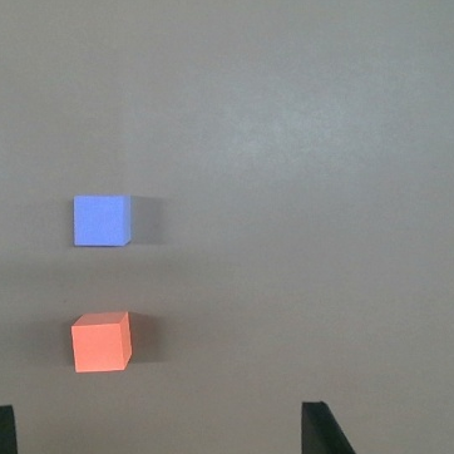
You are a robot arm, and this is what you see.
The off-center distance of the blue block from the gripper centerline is 9 centimetres to the left.
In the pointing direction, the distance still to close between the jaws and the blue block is 43 centimetres.
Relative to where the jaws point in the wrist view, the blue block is 3 centimetres up.
